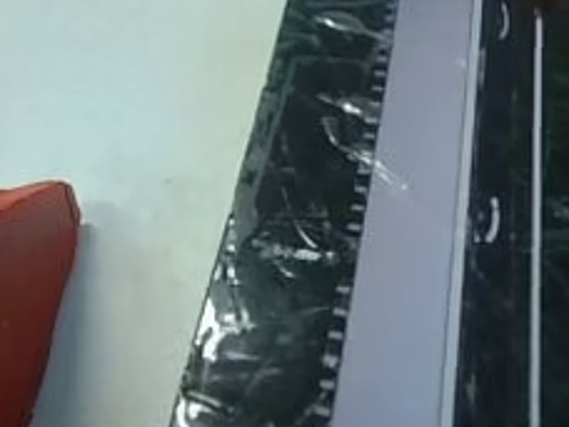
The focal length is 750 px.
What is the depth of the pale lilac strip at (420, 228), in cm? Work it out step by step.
Real span ≈ 1.3 cm
Edges: (362, 224), (464, 231)
Span in pixels = √((464 − 362)² + (231 − 224)²) = 102 px
Depth = focal length × real span / span in pixels = 750 × 1.3 / 102 = 9.6 cm
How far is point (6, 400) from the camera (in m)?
0.093
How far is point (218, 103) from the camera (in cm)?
12.9
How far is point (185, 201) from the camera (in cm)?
11.8
